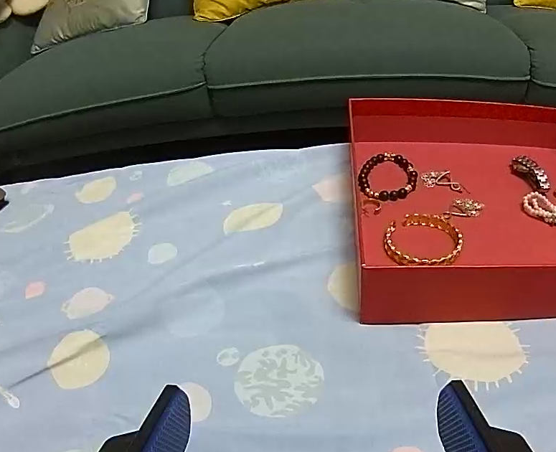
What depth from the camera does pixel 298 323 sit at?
27.2cm

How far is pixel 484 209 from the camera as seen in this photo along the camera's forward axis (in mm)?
343

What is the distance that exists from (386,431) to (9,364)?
25.8 centimetres

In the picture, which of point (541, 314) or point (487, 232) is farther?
point (487, 232)

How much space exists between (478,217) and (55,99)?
0.971 metres

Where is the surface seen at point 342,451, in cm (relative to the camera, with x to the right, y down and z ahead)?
(3.1, 11.3, 20.2)

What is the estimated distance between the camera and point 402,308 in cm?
25.1

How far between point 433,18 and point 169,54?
1.976ft

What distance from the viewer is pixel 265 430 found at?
0.713 ft

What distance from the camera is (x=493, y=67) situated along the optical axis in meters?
0.822

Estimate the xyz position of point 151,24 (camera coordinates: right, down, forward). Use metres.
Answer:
(-0.359, -0.570, 1.123)

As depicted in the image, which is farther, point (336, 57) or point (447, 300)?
point (336, 57)

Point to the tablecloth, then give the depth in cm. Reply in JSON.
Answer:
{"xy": [183, 316], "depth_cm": 28.8}

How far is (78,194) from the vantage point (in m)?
0.437

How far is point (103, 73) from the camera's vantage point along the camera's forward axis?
36.86 inches

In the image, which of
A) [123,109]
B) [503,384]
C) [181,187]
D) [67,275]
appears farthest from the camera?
[123,109]

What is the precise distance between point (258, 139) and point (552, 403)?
1.045 meters

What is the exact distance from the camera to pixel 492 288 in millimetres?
234
